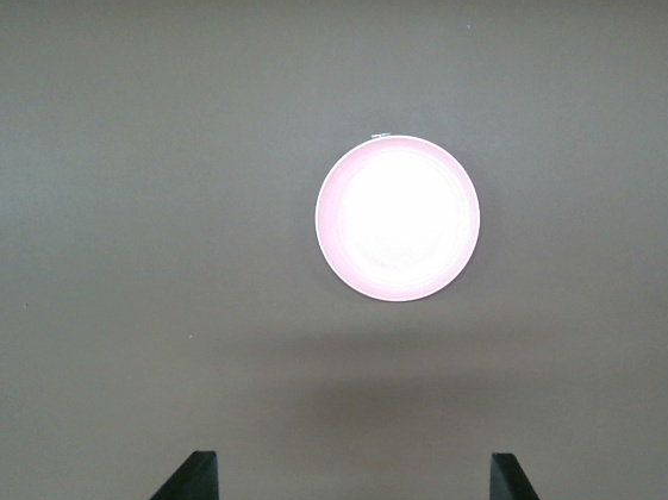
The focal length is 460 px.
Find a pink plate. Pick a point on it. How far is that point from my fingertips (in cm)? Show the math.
Where the fingertips would meet: pixel (355, 462), depth ≈ 16.4 cm
Pink plate: pixel (398, 205), depth ≈ 57.2 cm
Forward = object depth − fingertip depth = 57.2 − 16.4 = 40.8 cm
Right of the fingertips ≈ 2.7 cm
Down from the fingertips ≈ -16.5 cm
Straight-line distance = √(forward² + right² + down²) = √(40.8² + 2.7² + (-16.5)²) = 44.1 cm
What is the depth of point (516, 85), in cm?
55.5
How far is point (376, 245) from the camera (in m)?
0.58
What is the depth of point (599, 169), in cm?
56.4
